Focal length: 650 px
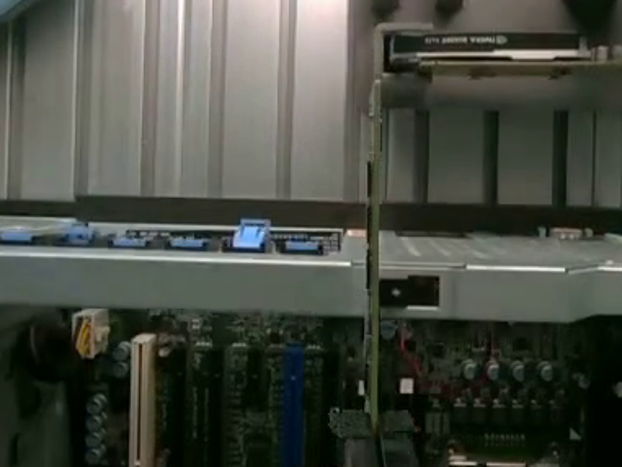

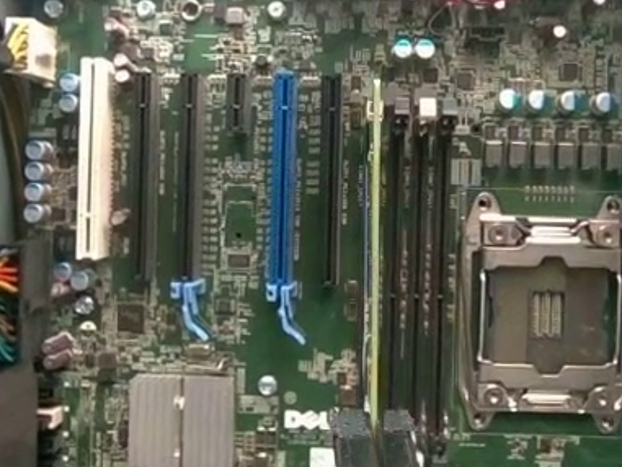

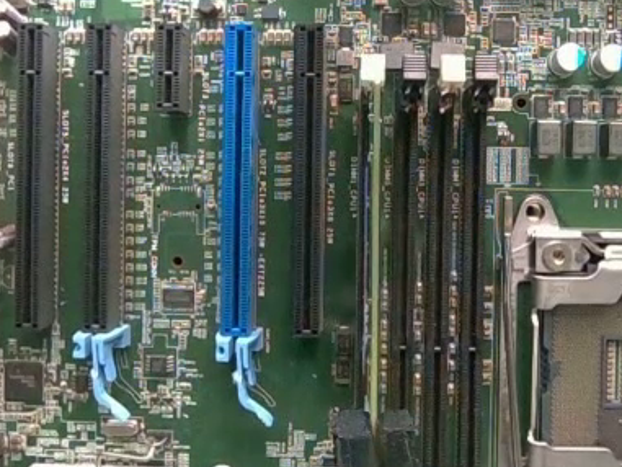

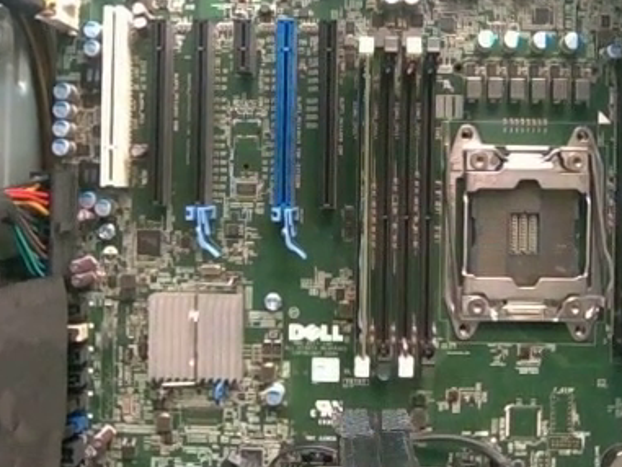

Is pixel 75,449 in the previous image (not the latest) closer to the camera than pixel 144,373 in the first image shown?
yes
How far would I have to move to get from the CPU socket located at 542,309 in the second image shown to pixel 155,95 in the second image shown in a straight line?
19.2 cm
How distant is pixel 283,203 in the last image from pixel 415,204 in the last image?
6.4 cm
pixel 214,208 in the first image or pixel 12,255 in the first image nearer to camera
pixel 12,255 in the first image
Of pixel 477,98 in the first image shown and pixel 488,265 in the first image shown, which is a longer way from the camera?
pixel 477,98 in the first image shown
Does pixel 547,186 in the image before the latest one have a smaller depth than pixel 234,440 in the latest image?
yes
